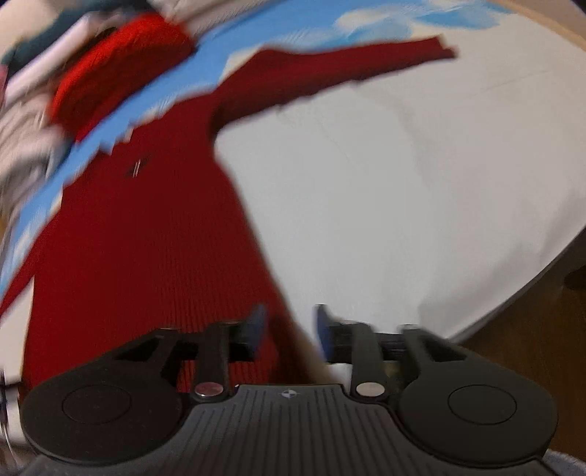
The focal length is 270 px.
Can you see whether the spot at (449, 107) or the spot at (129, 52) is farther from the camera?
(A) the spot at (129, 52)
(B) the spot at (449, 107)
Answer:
A
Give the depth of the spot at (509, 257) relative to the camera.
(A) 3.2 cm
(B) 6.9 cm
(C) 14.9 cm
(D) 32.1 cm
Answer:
C
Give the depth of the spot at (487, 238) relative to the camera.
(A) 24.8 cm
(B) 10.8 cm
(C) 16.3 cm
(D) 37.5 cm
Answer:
C
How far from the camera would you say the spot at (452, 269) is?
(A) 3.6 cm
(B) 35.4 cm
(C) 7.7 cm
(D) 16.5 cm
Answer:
D
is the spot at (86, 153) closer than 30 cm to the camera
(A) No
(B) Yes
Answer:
A
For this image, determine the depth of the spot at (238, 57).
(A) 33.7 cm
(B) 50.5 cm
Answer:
B
